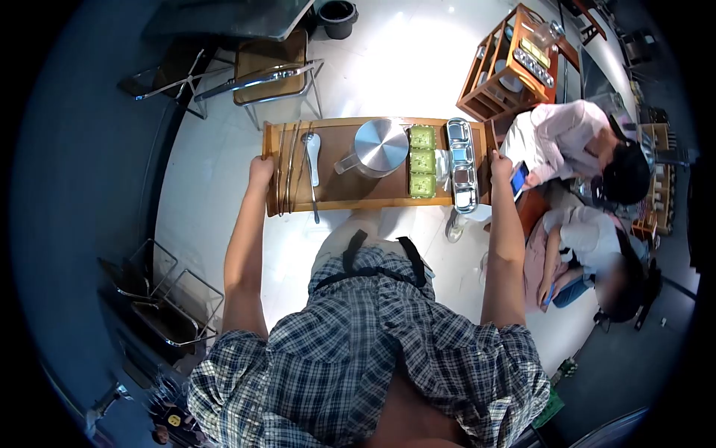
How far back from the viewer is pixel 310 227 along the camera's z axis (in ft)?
5.024

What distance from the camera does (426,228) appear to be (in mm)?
1470

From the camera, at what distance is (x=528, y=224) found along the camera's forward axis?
3.187 feet

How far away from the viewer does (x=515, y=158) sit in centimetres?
81.6

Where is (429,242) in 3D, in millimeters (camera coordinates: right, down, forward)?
(490, 184, 1500)

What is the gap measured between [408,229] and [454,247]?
1.307ft

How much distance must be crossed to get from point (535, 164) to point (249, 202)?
3.909ft

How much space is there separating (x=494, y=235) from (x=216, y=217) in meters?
1.811

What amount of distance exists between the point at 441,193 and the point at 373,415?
578 mm

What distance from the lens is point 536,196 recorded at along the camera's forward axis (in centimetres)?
93.4

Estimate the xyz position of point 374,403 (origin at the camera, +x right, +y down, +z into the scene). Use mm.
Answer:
(14, 155, 141)

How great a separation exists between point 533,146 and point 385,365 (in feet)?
3.651

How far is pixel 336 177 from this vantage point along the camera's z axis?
1.987 ft

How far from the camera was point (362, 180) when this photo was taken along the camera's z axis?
0.610m

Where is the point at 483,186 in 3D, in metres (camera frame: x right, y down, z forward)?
(0.384, -0.091, 0.614)

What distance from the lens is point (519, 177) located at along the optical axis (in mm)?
777

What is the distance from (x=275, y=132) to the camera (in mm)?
580

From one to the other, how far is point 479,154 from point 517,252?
0.361 meters
